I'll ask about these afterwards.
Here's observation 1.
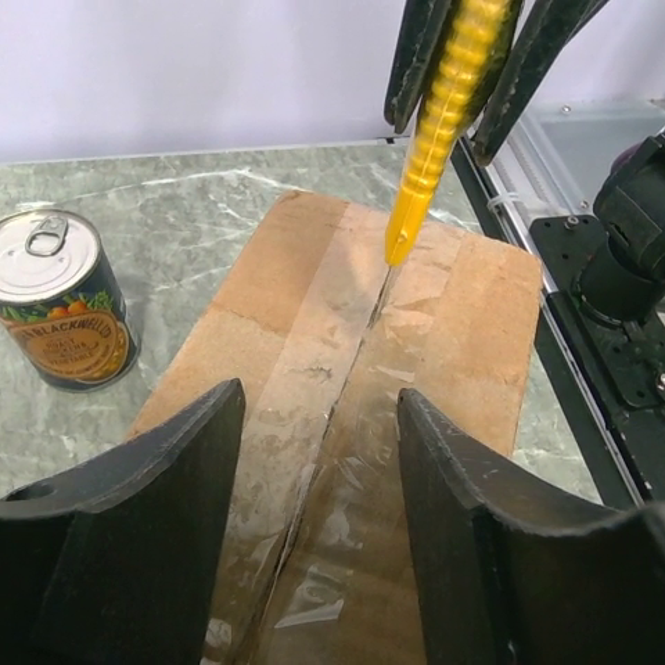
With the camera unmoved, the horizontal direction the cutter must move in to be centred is left.
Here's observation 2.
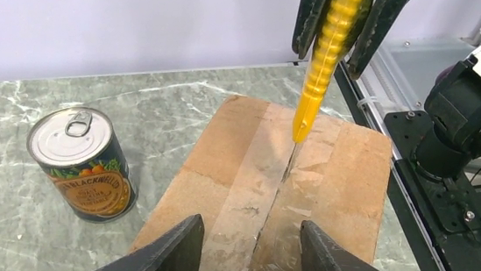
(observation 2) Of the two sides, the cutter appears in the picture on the right.
